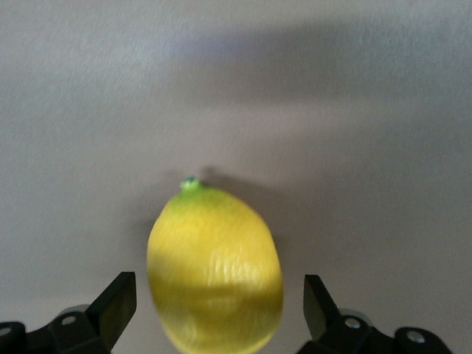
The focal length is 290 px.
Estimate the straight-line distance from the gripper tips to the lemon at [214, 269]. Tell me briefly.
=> 4.8 cm in a straight line.
